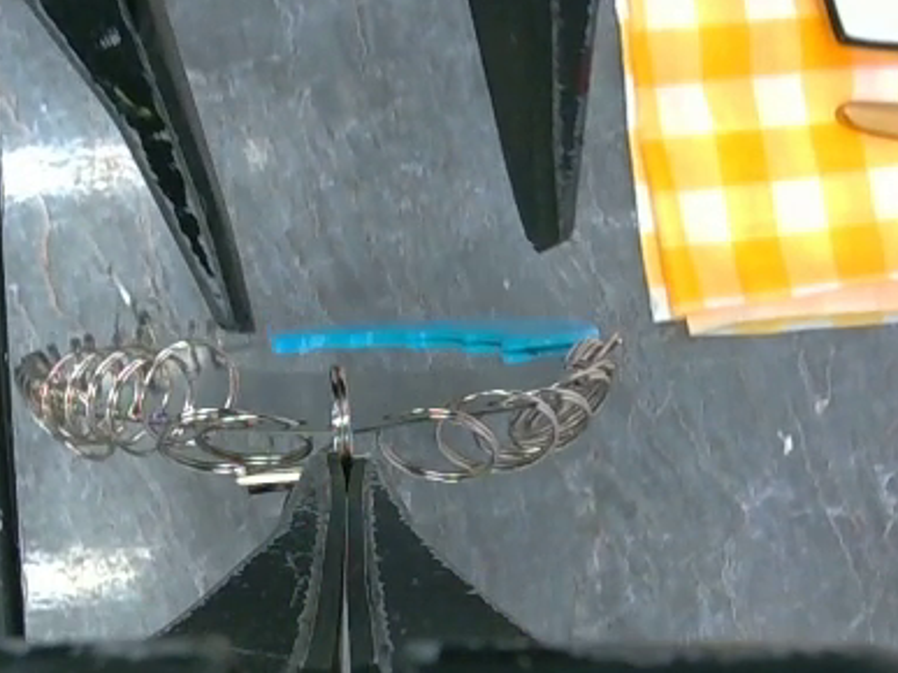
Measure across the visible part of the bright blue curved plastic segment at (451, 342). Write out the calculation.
Real span ≈ 13.8 cm
Opposite edges: (270, 342), (576, 342)
Apparent span = 576 - 270 = 306 px
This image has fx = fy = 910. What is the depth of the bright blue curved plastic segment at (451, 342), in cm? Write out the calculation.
Depth = focal length × real span / apparent span = 910 × 13.8 / 306 = 41.0 cm
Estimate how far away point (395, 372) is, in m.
0.40
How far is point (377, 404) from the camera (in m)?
0.40
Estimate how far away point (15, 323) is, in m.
0.38
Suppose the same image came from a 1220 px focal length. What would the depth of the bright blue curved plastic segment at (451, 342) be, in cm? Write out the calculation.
Depth = focal length × real span / apparent span = 1220 × 13.8 / 306 = 55.0 cm
